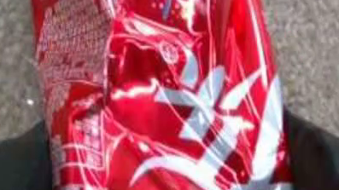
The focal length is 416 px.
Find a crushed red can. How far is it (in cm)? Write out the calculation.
Position in the image: (160, 88)
Edges: (41, 88), (275, 66)
Size in the image = √((275 - 41)² + (88 - 66)²) = 235 px
Physical size ≈ 6.5 cm
Distance from the camera = focal length × physical size / size in the image = 416 × 6.5 / 235 = 11.5 cm
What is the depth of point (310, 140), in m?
0.11
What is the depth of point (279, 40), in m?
0.17
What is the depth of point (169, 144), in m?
0.10
